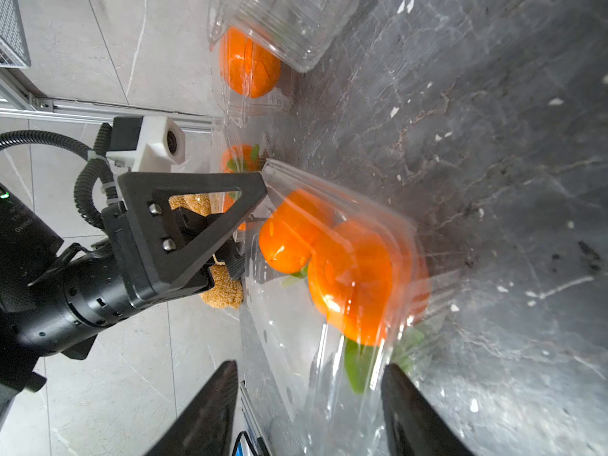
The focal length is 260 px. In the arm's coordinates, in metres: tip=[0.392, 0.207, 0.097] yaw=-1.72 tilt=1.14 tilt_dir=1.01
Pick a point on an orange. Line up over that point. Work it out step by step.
Orange: at (247, 64)
Where the gripper would land: (459, 327)
Gap right in the picture ≈ -0.173 m
Gap up in the picture ≈ 0.182 m
Picture right, in the arm's axes = (cos(yaw), sin(yaw)) = (cos(-1.72), sin(-1.72)) = (-0.149, -0.989)
Picture up, in the arm's axes = (-sin(yaw), cos(yaw)) = (0.989, -0.149)
Move = gap right × picture right + gap up × picture up = -0.173 × (-0.149, -0.989) + 0.182 × (0.989, -0.149) = (0.206, 0.144) m
New position = tip + move = (0.392, 0.207) + (0.206, 0.144) = (0.598, 0.351) m
Length of the move = √(0.206² + 0.144²) = 0.251 m
Lined up before the move (within 0.02 m)? 0.251 ≥ 0.02, so no
